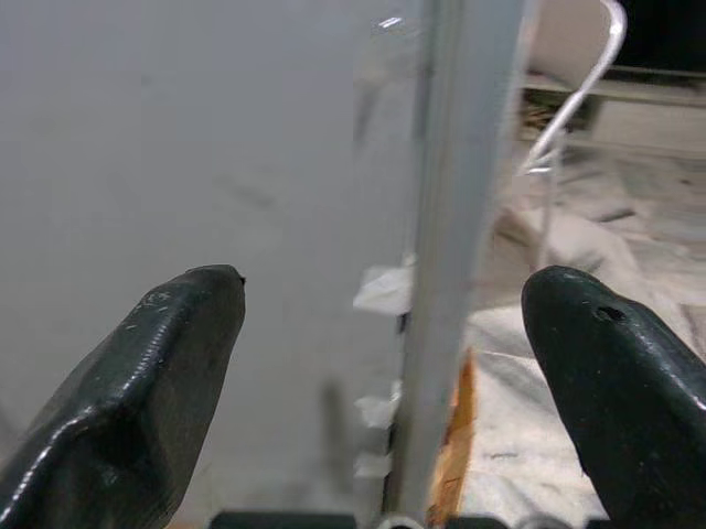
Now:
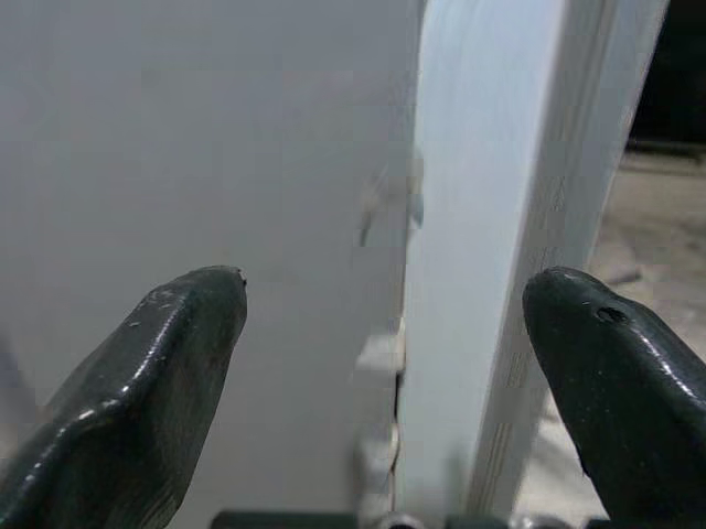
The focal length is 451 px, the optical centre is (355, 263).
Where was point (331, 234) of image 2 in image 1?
[322, 139]
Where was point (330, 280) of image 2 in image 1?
[321, 202]
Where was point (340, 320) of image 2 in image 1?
[334, 252]
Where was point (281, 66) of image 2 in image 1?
out of view
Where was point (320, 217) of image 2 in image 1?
[307, 117]
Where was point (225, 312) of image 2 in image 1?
on the gripper
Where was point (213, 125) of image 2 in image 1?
out of view
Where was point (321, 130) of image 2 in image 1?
out of view
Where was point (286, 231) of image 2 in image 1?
[263, 138]
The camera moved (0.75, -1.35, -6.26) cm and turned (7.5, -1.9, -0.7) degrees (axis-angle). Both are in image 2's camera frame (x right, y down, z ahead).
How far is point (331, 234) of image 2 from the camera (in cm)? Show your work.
Same point in image 1: (322, 139)
Lens distortion: small
With the camera's turn undone = (322, 139) rotated by (-7.5, 1.9, 0.7) degrees = (339, 201)
Parallax in y = 201 − 234 = -33 px
Pixels from centre = 201 − 263 = -62 px
Depth = (focal length × move down − pixels from centre × move ahead) / parallax = (451 × (-1.35) − (-62) × (-6.26)) / (-33) = (-608.85 − 388.12) / (-33) = -996.97 / (-33) = 30.2 cm
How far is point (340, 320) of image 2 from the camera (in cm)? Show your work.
Same point in image 1: (334, 252)
Lens distortion: small
With the camera's turn undone = (334, 252) rotated by (-7.5, 1.9, 0.7) degrees = (349, 311)
Parallax in x = 349 − 340 = 9 px, too small to triangulate
Estimated depth ≈ 33.3 cm
